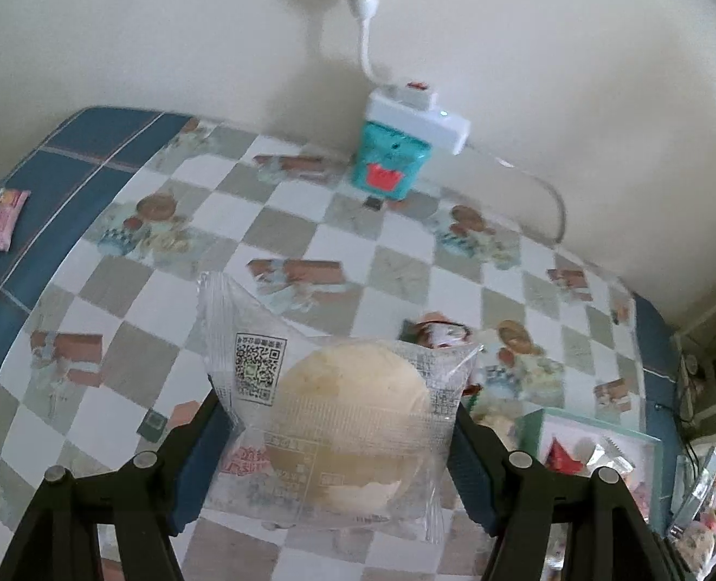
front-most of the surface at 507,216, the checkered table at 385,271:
the checkered table at 385,271
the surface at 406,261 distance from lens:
36.4 cm
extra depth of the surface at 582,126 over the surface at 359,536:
11.6 cm
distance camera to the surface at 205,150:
38.6 cm
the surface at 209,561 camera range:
16.6 cm
